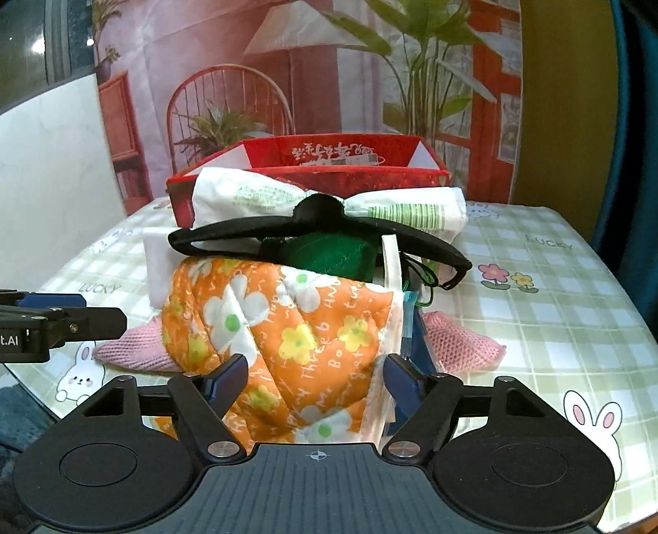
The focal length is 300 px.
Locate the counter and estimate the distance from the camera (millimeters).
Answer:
(568, 295), 286 millimeters

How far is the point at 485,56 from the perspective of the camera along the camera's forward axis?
16.29 inches

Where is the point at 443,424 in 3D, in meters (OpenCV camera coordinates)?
(0.031, 0.033, 0.064)

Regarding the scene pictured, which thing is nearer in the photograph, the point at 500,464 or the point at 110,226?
the point at 500,464

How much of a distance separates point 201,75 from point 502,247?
79.8cm

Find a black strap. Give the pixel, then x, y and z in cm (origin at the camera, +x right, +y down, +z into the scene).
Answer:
(246, 231), at (-4.7, -3.8, 20.9)

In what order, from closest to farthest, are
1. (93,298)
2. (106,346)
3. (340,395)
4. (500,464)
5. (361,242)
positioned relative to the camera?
1. (500,464)
2. (340,395)
3. (361,242)
4. (106,346)
5. (93,298)

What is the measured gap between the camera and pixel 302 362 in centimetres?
16.0

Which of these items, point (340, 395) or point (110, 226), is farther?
point (110, 226)

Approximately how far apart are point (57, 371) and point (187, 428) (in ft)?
1.12

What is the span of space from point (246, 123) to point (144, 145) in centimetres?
41.0

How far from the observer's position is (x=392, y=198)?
24.7cm

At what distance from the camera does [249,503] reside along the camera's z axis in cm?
4.2

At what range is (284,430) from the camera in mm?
161

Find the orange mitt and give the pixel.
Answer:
[287, 328]

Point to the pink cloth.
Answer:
(465, 341)

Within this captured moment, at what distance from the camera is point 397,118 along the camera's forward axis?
0.57 metres

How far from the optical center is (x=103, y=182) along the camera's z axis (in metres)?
0.99

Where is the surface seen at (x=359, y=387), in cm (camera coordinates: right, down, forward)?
(2.4, 5.3, 15.3)

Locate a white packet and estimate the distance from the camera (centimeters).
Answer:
(411, 209), 24.0 centimeters

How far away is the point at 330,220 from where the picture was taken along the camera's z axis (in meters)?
0.20

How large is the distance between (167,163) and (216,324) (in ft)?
2.84

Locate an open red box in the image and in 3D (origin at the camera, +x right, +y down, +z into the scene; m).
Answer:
(329, 156), at (0.025, -0.215, 0.481)
